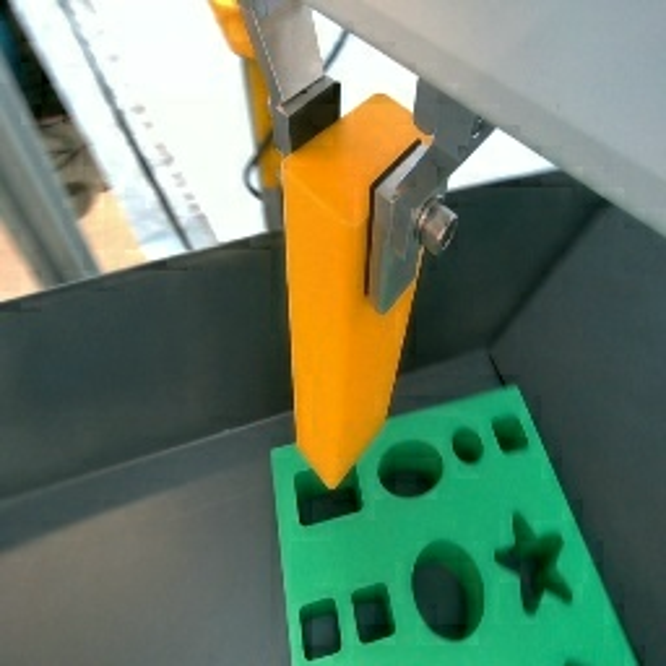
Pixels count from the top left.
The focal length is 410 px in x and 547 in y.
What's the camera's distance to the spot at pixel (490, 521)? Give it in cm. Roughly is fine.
Approx. 32 centimeters.
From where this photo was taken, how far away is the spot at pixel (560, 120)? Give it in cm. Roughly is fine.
Approx. 7 centimeters.
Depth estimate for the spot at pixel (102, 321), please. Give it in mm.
Approx. 322 millimeters.
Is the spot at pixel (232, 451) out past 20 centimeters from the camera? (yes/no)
Yes.
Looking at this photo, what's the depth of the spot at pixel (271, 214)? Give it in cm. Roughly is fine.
Approx. 38 centimeters.
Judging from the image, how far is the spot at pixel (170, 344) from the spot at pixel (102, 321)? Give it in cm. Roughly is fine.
Approx. 5 centimeters.
